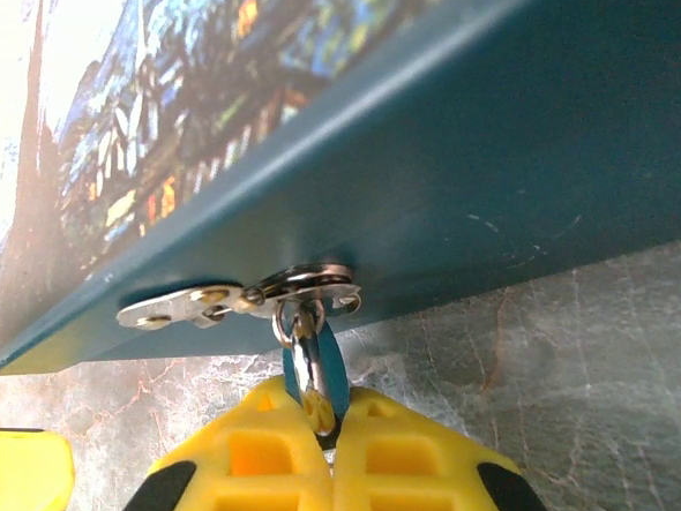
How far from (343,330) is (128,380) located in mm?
157

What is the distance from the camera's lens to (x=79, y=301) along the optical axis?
0.227 feet

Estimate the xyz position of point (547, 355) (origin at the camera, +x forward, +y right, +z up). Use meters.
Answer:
(0.088, 0.040, -0.019)

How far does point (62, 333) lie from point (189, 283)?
34 millimetres

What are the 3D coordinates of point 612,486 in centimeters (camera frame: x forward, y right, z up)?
(7.8, 4.6, -3.9)

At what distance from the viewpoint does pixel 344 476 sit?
2.42 inches

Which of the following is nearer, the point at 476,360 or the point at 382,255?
the point at 382,255

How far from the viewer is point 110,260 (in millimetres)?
64

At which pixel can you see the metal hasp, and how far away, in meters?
[232, 301], 0.070 meters

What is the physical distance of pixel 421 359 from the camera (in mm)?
108

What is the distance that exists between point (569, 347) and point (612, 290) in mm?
13

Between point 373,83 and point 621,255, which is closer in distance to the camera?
point 373,83

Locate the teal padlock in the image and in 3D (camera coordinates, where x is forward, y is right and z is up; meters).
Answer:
(304, 373), at (0.076, -0.006, -0.020)

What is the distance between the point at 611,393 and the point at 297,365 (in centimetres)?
5.5

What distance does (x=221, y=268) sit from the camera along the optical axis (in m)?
0.060

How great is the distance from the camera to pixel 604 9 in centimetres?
2.7

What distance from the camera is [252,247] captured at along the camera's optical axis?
0.182ft

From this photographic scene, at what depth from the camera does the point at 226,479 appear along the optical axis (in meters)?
0.061

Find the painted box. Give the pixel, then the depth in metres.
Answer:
(483,142), 0.040 metres

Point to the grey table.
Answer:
(584, 351)

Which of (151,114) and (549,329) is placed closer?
(151,114)
